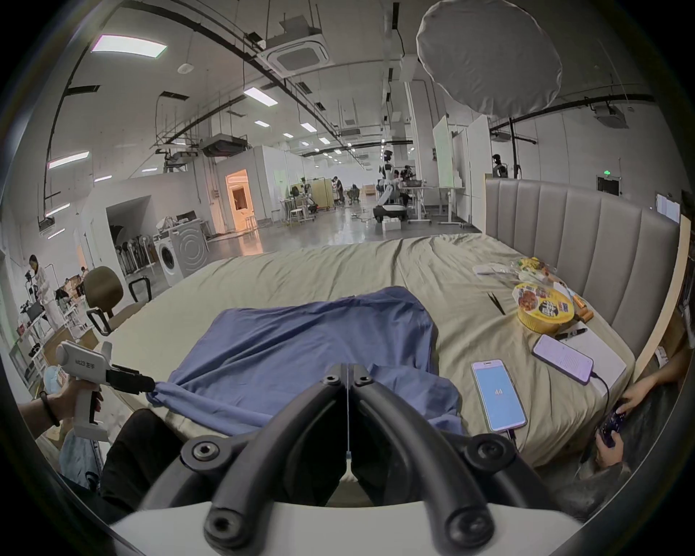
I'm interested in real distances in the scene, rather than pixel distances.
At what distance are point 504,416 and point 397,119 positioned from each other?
26.469 feet

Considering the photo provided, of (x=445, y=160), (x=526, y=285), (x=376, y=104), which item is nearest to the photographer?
(x=526, y=285)

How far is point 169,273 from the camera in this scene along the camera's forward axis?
7.315ft

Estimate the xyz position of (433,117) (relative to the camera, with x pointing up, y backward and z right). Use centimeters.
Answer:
(457.7, -434.8, 245.2)

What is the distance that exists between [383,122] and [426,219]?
498.2cm

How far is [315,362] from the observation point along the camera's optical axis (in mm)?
408

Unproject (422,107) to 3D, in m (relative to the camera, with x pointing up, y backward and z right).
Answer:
(4.865, -4.252, 2.138)

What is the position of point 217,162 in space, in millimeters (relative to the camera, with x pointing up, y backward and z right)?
(4414, -5995, -4990)

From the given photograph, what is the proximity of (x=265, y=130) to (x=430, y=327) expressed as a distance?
8408 mm

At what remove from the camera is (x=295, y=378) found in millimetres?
370

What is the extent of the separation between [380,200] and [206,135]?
6.711 m

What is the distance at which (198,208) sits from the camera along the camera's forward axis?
6100 millimetres

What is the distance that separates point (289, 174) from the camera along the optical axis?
6.907 m

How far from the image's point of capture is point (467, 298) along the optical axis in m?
0.537

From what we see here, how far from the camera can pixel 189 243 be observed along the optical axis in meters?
2.250

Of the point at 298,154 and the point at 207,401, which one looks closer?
the point at 207,401

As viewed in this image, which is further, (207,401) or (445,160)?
(445,160)

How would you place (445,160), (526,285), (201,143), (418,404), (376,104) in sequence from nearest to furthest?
(418,404) → (526,285) → (445,160) → (201,143) → (376,104)

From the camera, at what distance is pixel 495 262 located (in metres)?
0.703

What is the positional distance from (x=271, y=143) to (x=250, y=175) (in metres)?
1.514

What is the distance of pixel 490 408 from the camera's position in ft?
0.779

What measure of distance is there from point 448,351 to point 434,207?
5.636 m

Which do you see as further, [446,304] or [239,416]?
[446,304]
